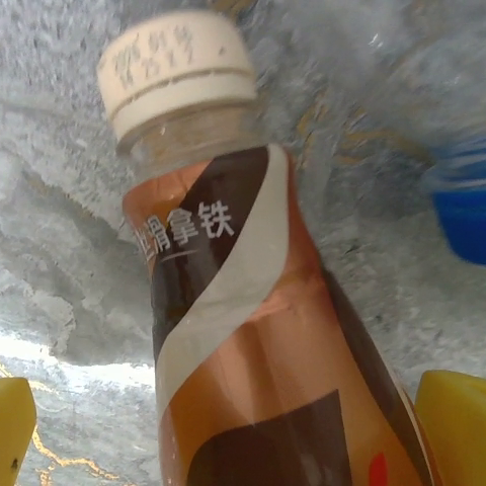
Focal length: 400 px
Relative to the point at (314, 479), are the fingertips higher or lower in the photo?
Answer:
The fingertips are higher in the photo.
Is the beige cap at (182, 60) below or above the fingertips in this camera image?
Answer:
In the camera image, the beige cap at (182, 60) is above the fingertips.
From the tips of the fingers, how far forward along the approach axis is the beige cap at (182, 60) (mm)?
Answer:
Looks like 9mm.
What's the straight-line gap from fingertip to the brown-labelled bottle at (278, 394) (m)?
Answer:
My estimate: 0.034m.
